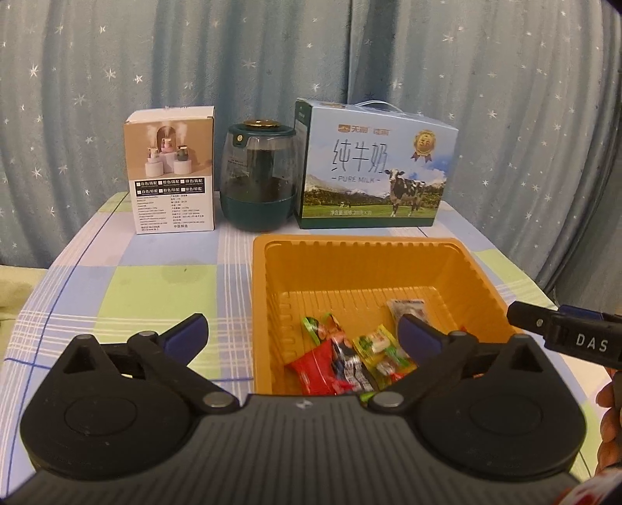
Q: please estimate depth for the dark green jar at <259, 179>
Roughly is fine.
A: About 40 centimetres
Q: If I'm looking through this camera, how far away is the orange plastic tray at <350, 249>? Roughly is fine.
A: About 33 centimetres
Q: So which is further, the small humidifier box at <173, 175> or the pure-milk carton at <373, 171>?
A: The pure-milk carton
Q: Depth reading at the red packet at <315, 369>? Roughly is fine.
A: About 23 centimetres
Q: Tell me how far into the scene the green-yellow candy at <379, 346> sits, measured from the camera. Roughly is fine.
A: About 28 centimetres
Q: Could you check if pixel <493, 241> is closer to the camera than 200 centimetres?
A: Yes
Q: Of the two, pixel <158, 366> and pixel <505, 215>, which is closest to the camera?
A: Pixel <158, 366>
Q: Can you tell how far pixel <399, 287> is from the camera? Roughly is fine.
A: About 37 centimetres
